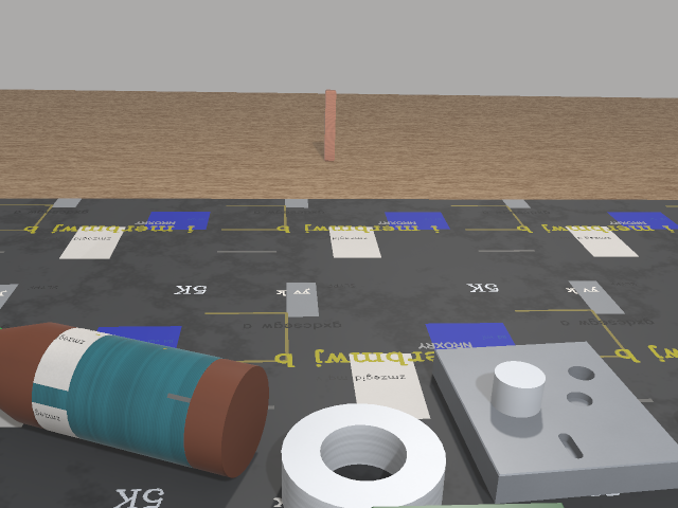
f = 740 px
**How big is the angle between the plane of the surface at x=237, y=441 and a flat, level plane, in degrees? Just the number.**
90

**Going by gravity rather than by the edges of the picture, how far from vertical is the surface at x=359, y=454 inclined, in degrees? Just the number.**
0

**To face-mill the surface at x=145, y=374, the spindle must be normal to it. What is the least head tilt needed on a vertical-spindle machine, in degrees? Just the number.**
28

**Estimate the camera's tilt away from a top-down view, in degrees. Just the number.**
66

